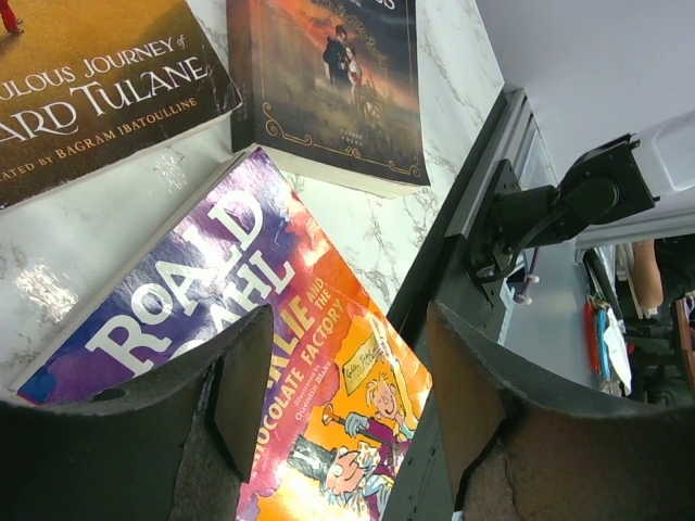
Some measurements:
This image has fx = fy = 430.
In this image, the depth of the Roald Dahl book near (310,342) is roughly 8.5 inches.
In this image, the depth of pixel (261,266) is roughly 7.7 inches.
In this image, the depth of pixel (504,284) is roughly 18.7 inches.
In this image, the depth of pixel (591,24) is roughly 22.5 inches.
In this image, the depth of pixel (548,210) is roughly 16.3 inches.
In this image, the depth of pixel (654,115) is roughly 24.3 inches.
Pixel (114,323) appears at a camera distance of 5.9 inches.
